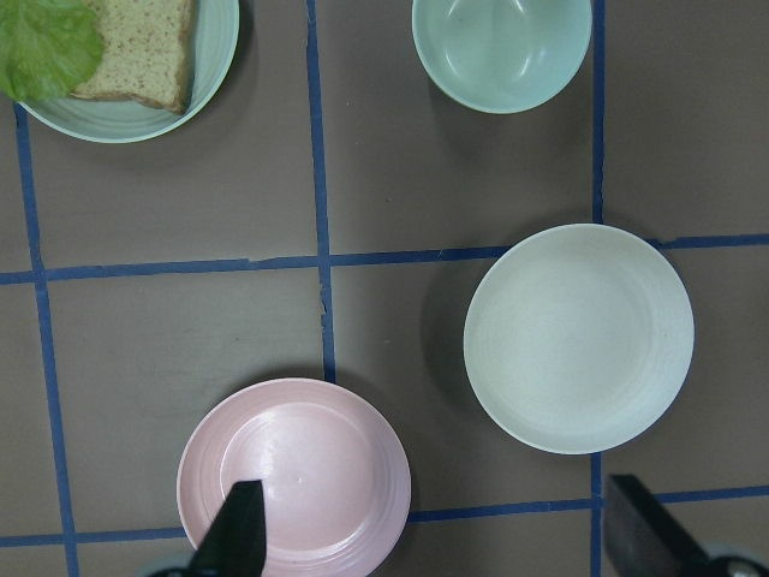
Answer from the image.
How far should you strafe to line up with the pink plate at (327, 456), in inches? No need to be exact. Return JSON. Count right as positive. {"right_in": -3}
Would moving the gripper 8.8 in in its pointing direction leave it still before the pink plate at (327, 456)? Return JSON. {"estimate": true}
